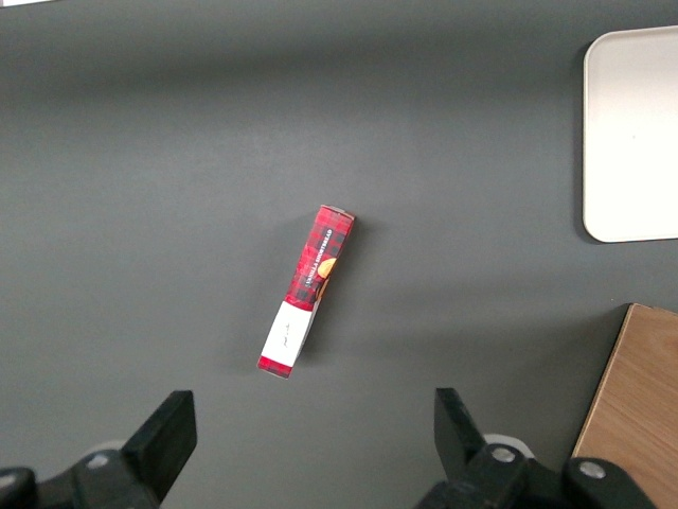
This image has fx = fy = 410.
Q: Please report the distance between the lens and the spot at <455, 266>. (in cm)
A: 56.0 cm
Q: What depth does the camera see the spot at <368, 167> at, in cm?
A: 54.6 cm
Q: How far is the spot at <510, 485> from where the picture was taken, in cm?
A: 8.6 cm
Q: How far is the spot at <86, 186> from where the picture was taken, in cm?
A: 56.3 cm
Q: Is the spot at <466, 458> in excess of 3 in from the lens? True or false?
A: true
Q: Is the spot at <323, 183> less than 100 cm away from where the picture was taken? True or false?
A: true
